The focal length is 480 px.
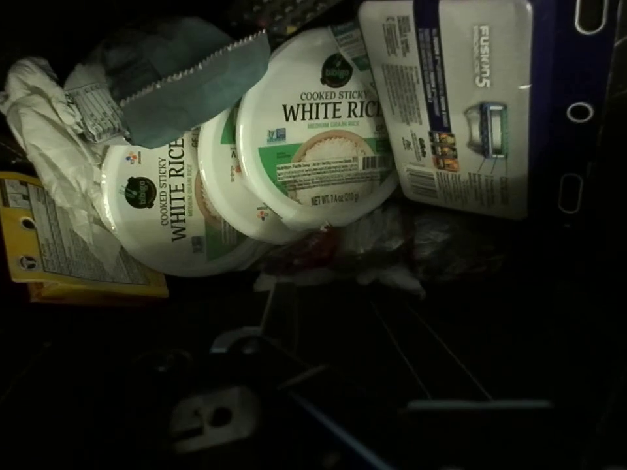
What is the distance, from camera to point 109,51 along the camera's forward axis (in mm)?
252

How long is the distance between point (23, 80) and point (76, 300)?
0.138 metres

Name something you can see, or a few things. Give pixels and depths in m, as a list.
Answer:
- white cloth (48, 134): 0.290 m
- rice bowl (171, 213): 0.369 m

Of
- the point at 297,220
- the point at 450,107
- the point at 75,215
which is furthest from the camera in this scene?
the point at 297,220

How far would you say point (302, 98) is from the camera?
1.036ft

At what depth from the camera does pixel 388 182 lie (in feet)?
1.187

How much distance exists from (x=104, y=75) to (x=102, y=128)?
0.043 meters

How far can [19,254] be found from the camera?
0.286 meters

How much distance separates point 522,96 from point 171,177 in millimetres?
248

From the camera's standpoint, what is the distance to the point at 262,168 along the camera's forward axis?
12.58 inches

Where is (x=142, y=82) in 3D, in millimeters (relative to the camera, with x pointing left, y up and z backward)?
(84, 75, -242)

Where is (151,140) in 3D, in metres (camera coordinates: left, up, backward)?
(0.082, 0.048, -0.249)

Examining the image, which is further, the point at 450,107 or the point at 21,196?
the point at 21,196

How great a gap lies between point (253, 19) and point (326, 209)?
5.45 inches

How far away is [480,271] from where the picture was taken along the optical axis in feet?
1.152

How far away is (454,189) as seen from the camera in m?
0.307

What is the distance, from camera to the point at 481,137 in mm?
261

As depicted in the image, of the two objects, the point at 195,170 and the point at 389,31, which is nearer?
the point at 389,31
